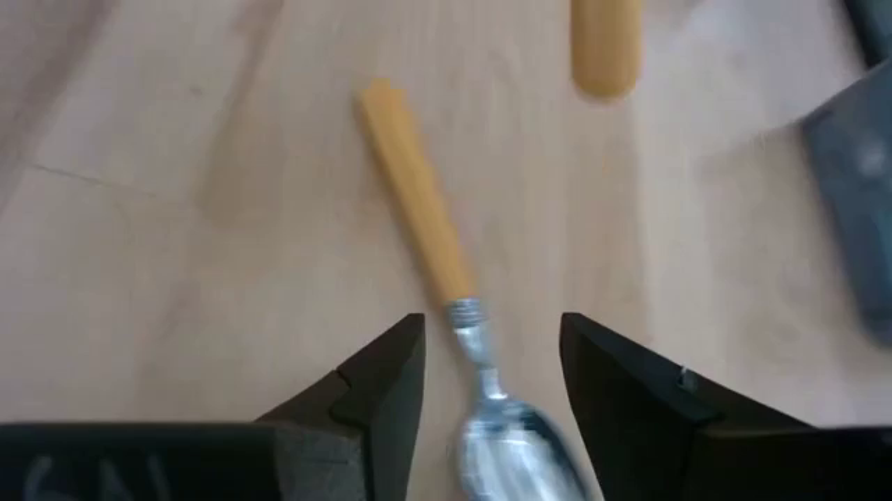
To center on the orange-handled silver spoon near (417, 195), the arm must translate left.
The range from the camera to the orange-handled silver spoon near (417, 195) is 169mm.
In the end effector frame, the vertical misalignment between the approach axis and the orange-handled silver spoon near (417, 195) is 16mm up.
